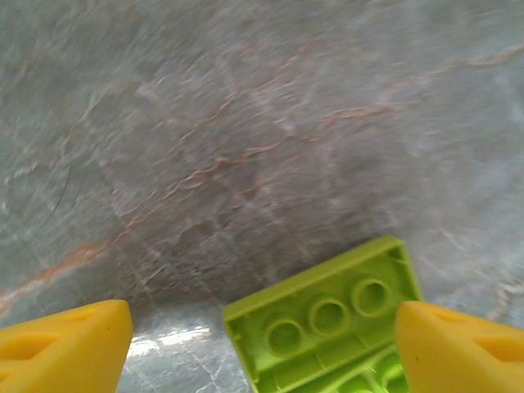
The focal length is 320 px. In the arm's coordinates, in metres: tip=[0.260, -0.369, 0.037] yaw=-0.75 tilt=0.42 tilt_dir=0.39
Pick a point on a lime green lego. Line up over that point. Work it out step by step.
Lime green lego: at (324, 315)
Where the gripper would land: (256, 302)
Gap right in the picture: about 0.022 m
Gap up in the picture: about -0.006 m
Picture right, in the arm's axes = (cos(yaw), sin(yaw)) = (cos(-0.75), sin(-0.75)) = (0.732, -0.682)
Picture up, in the arm's axes = (-sin(yaw), cos(yaw)) = (0.682, 0.732)
Move = gap right * picture right + gap up * picture up = 0.022 * (0.732, -0.682) + (-0.006) * (0.682, 0.732) = (0.012, -0.019) m
New position = tip + move = (0.260, -0.369) + (0.012, -0.019) = (0.272, -0.388) m
Length of the move = sqrt(0.012^2 + (-0.019)^2) = 0.022 m
Already lined up (within 0.02 m)? 0.022 >= 0.02, so no
